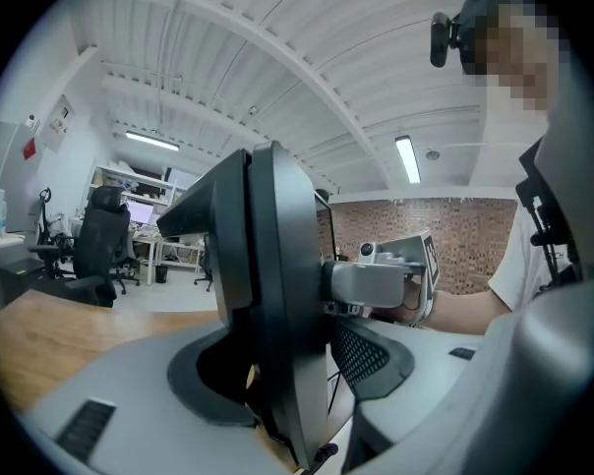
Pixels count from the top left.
Looking at this photo, what's the depth of the point at x=172, y=123 (metres)? 1.92 metres
In this picture, how far from the camera is the point at x=267, y=115 (metres)? 1.88 metres
The point at x=338, y=145: how much farther than the point at x=278, y=101 (metres)? 0.75 metres
depth of the point at x=207, y=306
(in metres) 1.76 metres
Need the closer of the point at x=412, y=191 and the point at x=195, y=306 to the camera. the point at x=195, y=306
